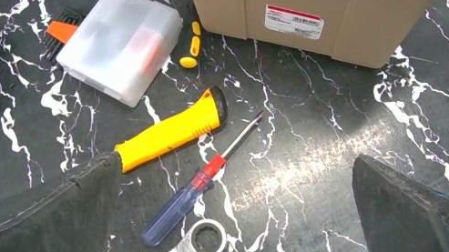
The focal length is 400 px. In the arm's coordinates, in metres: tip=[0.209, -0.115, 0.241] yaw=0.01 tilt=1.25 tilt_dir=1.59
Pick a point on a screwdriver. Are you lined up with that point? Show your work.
Screwdriver: at (177, 207)
Spot straight below the gripper: (247, 225)
Error right in the picture ≈ -0.064 m
Error up in the picture ≈ 0.015 m
Picture right, in the arm's axes = (cos(yaw), sin(yaw)) = (cos(0.01), sin(0.01)) = (1.000, 0.010)
Picture up, in the arm's axes = (-sin(yaw), cos(yaw)) = (-0.010, 1.000)
Move = error right * picture right + error up * picture up = -0.064 * (1.000, 0.010) + 0.015 * (-0.010, 1.000) = (-0.064, 0.014) m
New position = tip + move = (0.209, -0.115) + (-0.064, 0.014) = (0.145, -0.101) m
Length of the move = sqrt((-0.064)^2 + 0.014^2) = 0.066 m
Lined up (within 0.02 m)? 0.066 >= 0.02, so no
